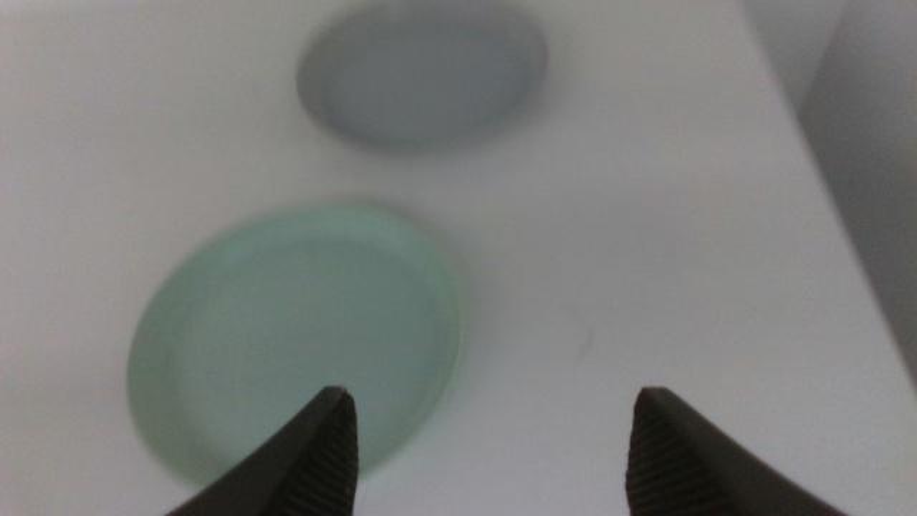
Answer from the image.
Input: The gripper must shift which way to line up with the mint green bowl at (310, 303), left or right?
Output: Left!
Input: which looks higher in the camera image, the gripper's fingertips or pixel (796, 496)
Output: The gripper's fingertips are higher in the camera image.
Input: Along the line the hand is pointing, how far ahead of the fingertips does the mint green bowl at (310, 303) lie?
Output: The mint green bowl at (310, 303) is 25.2 centimeters ahead.
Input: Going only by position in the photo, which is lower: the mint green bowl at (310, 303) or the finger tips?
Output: The finger tips are lower in the photo.
